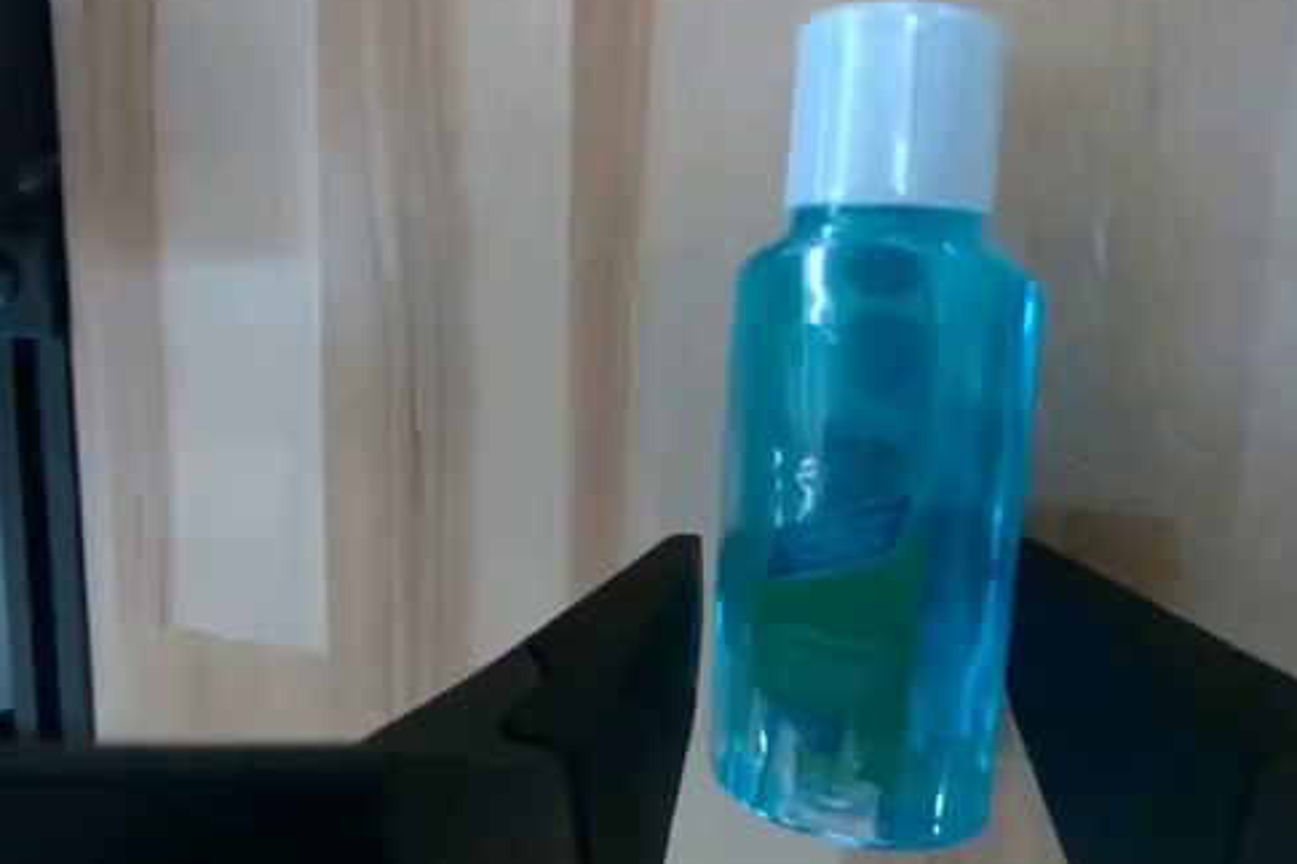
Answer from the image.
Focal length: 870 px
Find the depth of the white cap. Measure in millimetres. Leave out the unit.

80

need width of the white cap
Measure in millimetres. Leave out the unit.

19

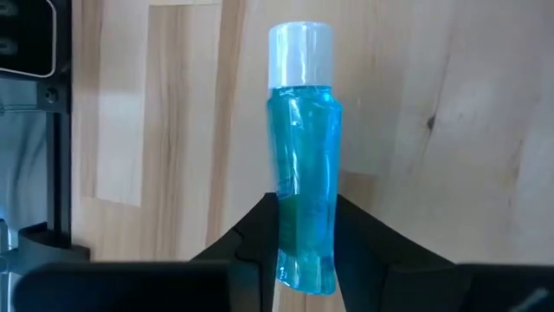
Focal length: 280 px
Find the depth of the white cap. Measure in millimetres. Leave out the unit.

90

